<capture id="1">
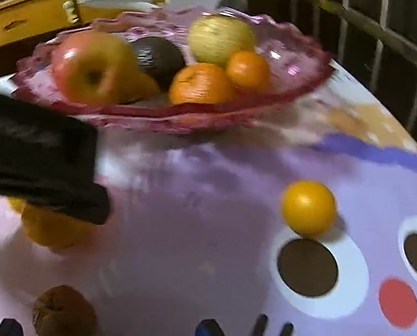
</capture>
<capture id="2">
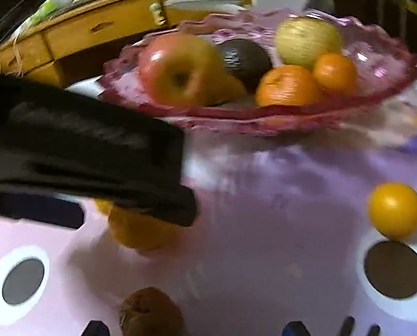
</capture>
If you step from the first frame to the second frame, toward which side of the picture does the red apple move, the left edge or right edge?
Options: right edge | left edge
right edge
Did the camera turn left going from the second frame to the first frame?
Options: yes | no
no
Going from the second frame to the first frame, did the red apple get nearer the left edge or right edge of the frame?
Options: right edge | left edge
left edge
